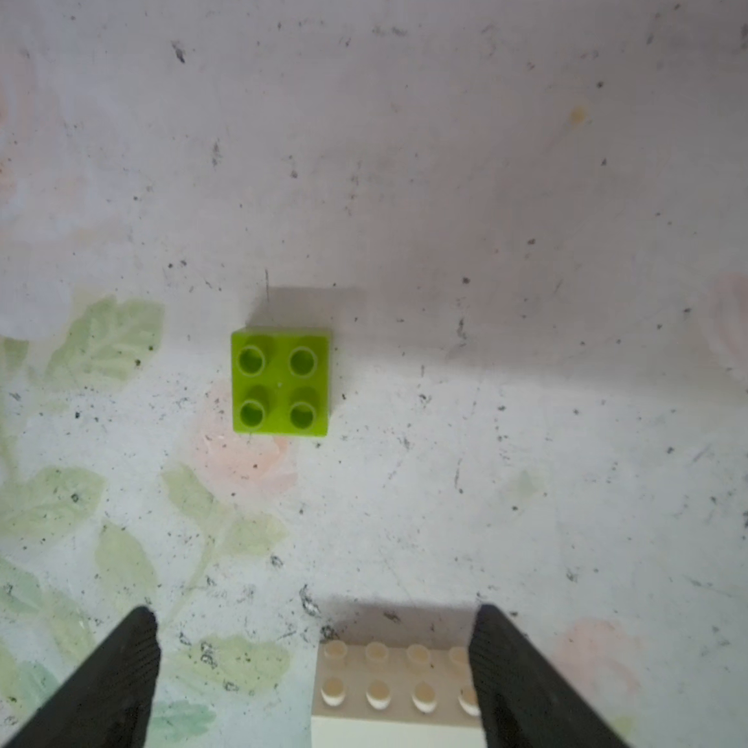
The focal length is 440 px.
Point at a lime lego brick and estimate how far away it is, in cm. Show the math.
Location: (280, 361)
Edge pixels: (279, 435), (280, 330)
Size in pixels = sqrt((280 - 279)**2 + (435 - 330)**2) = 105 px
Real size ~ 3.2 cm
Distance from the camera = focal length * real size / size in pixels = 440 * 3.2 / 105 = 13.4 cm
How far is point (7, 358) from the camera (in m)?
0.17
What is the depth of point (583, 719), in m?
0.06
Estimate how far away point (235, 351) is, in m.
0.14
